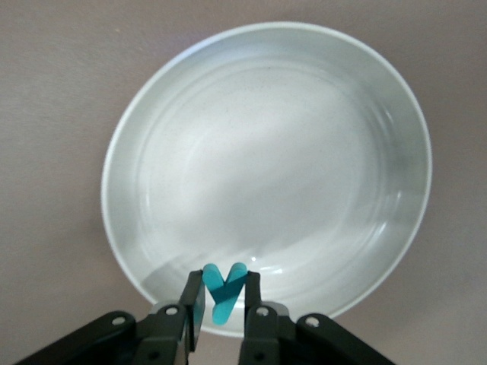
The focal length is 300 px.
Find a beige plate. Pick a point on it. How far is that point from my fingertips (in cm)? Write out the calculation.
Where the fingertips would meet: at (226, 290), depth: about 16.4 cm
Beige plate: at (114, 176), depth: about 15.8 cm
Ahead = object depth - fingertip depth = 15.8 - 16.4 = -0.6 cm
Right of the fingertips: about -5.9 cm
Down from the fingertips: about -6.4 cm
Total distance = sqrt(ahead^2 + right^2 + down^2) = sqrt((-0.6)^2 + (-5.9)^2 + (-6.4)^2) = 8.7 cm
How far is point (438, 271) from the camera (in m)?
0.248
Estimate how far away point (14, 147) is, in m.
0.167
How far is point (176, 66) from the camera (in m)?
0.144
